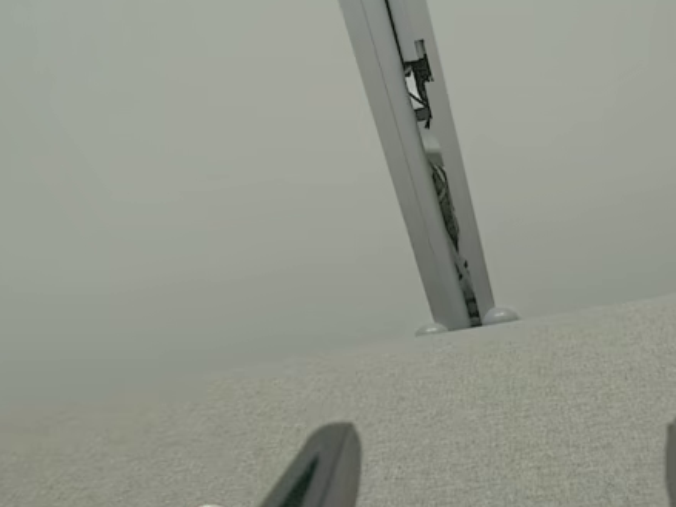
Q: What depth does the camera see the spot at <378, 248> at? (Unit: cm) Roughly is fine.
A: 75
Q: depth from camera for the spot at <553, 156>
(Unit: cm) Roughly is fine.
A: 69
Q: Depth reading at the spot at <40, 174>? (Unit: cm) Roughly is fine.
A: 79
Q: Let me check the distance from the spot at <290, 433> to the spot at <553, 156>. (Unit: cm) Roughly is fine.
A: 42
